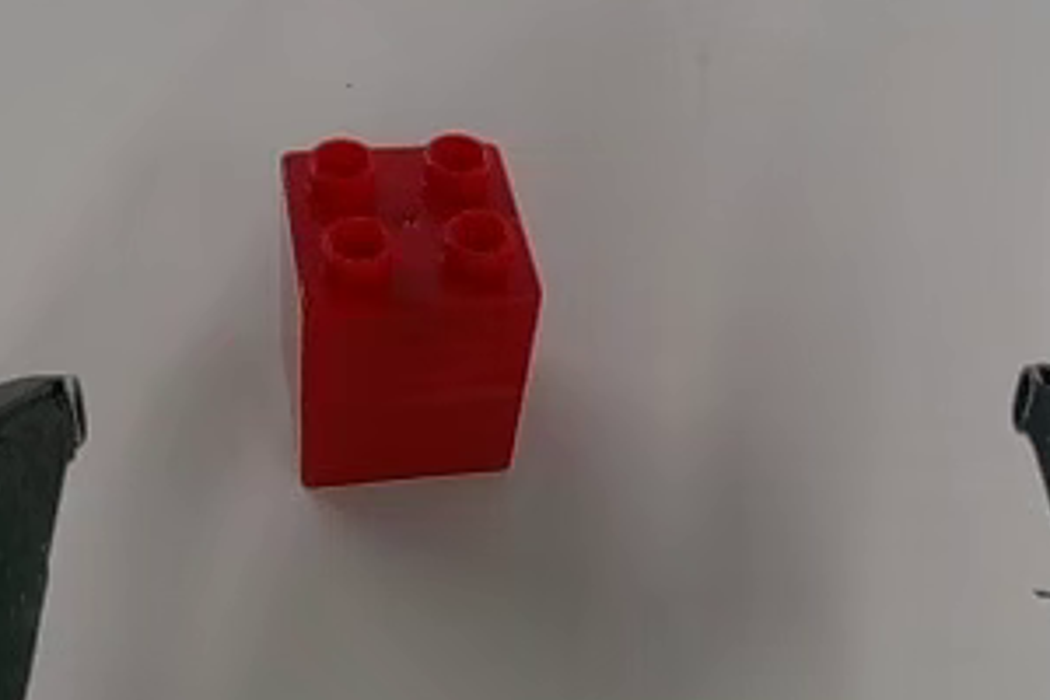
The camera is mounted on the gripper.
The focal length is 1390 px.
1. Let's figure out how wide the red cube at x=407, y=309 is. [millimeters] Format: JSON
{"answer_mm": 31}
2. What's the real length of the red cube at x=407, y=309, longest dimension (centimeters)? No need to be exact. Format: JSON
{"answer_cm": 5}
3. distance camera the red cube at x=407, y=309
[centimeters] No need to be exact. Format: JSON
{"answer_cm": 17}
